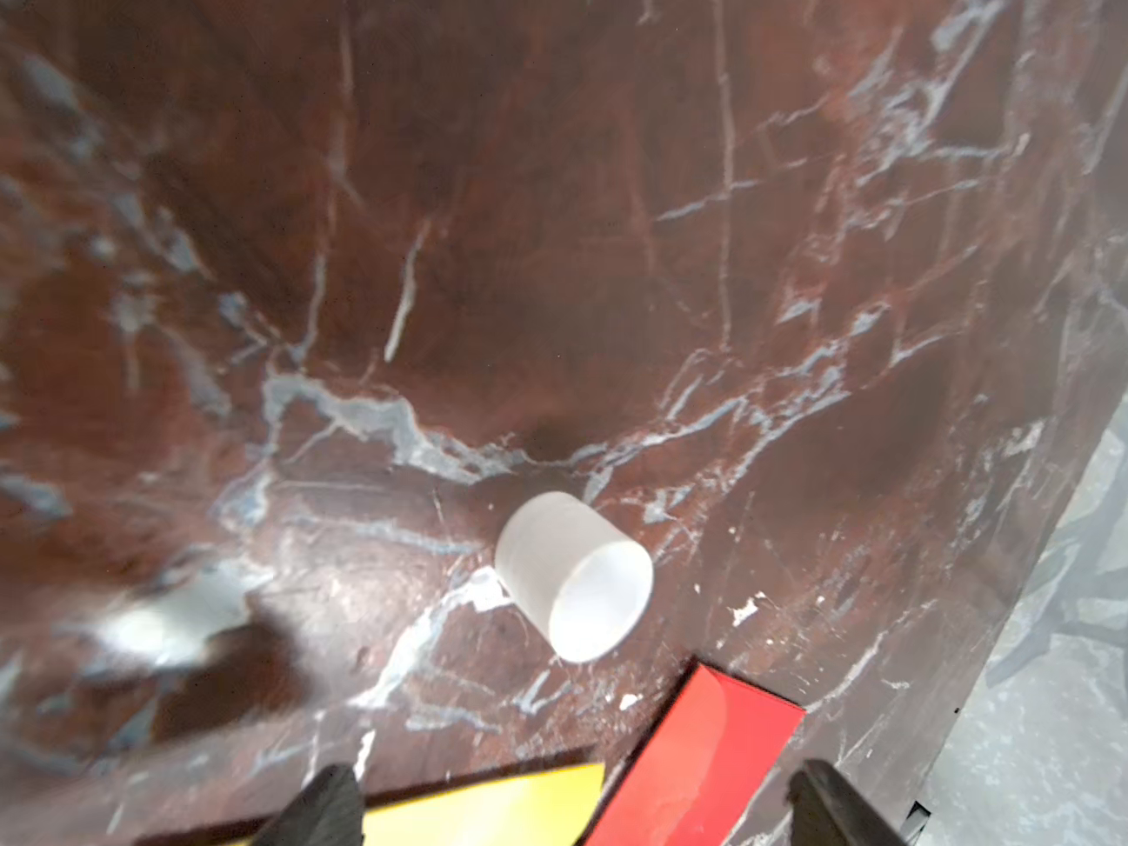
To put the red envelope @ [675, 809] at the small white cylinder @ [576, 570], which way in the frame must it move? Answer with up or down.
up

does moving the red envelope @ [675, 809] to the small white cylinder @ [576, 570] mean bringing it closer to the camera or farther from the camera?
closer

Compared with 2 in, is the small white cylinder @ [576, 570] narrower? (yes/no)
yes

